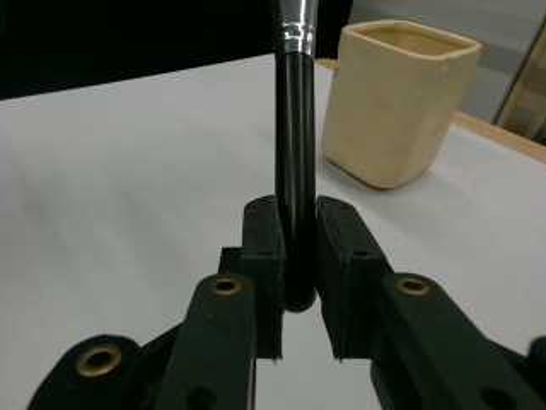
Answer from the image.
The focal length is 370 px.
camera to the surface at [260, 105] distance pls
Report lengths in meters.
I'd estimate 0.417 meters.
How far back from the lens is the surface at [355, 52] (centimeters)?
Around 26.5 centimeters.
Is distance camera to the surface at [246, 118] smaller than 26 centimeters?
No.
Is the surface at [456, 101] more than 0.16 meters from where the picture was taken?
Yes.
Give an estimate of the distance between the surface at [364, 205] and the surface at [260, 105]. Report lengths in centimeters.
About 19.0 centimeters apart.
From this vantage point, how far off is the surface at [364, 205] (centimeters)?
Approximately 29.1 centimeters.
